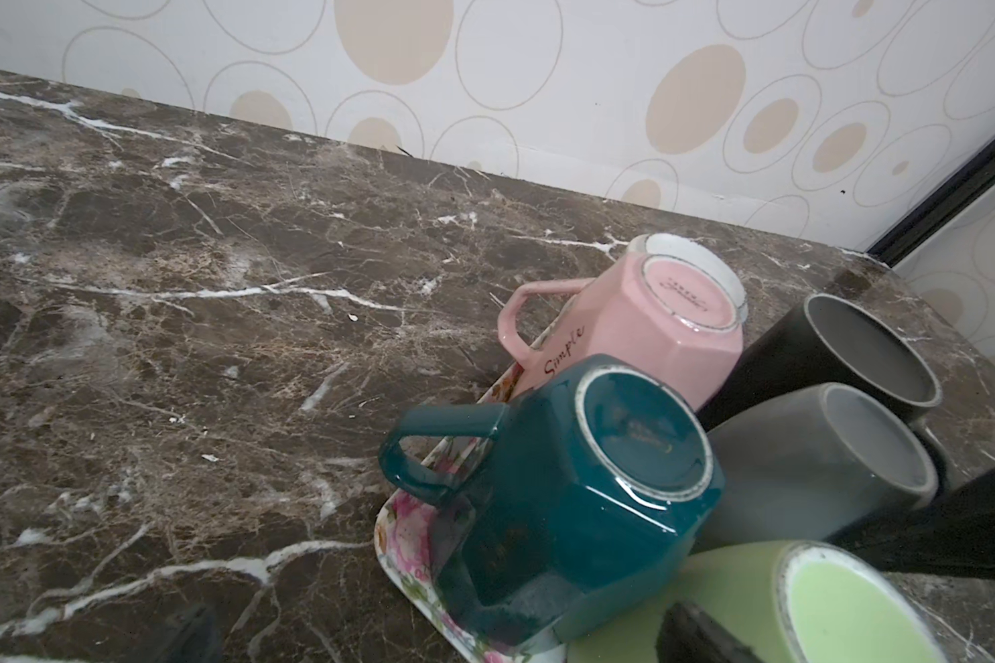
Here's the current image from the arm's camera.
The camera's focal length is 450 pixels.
**Suppose something hits the pink mug @ [654, 313] on the side next to the green handle. Does the pink mug @ [654, 313] move right or left in the image?**
right

**Of the gripper's right or left sides in the wrist camera view, which one lacks the teal mug @ [565, 528]?**
left

**Turn the image a quarter turn anticlockwise: which of the pink mug @ [654, 313] or the green handle is then nearer the left-hand edge?**
the pink mug

**Would a sideways shift to the camera's left take the gripper away from or toward the teal mug @ [565, 528]?**
away from

